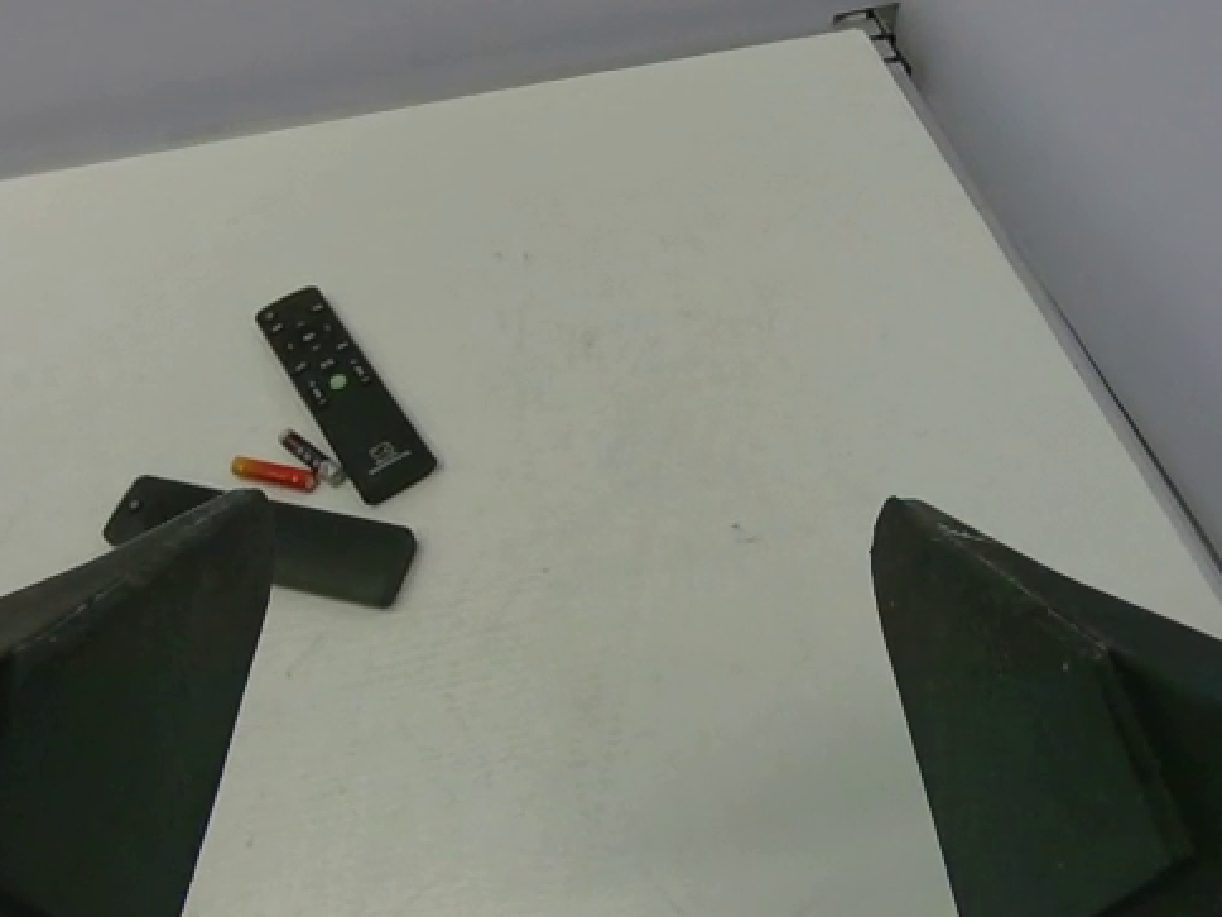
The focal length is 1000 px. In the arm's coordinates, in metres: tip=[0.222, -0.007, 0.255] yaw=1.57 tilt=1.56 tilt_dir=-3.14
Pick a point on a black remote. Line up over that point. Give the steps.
Black remote: at (382, 455)
Going straight down, the gripper lands at: (663, 910)
Error right in the picture ≈ -0.124 m
Error up in the picture ≈ 0.196 m
Picture right, in the arm's axes = (cos(yaw), sin(yaw)) = (cos(1.57), sin(1.57)) = (0.001, 1.000)
Picture up, in the arm's axes = (-sin(yaw), cos(yaw)) = (-1.000, 0.001)
Move = error right × picture right + error up × picture up = -0.124 × (0.001, 1.000) + 0.196 × (-1.000, 0.001) = (-0.196, -0.124) m
New position = tip + move = (0.222, -0.007) + (-0.196, -0.124) = (0.026, -0.131) m
Length of the move = √((-0.196)² + (-0.124)²) = 0.232 m
Lined up before moving (within 0.02 m)? 0.232 ≥ 0.02, so no
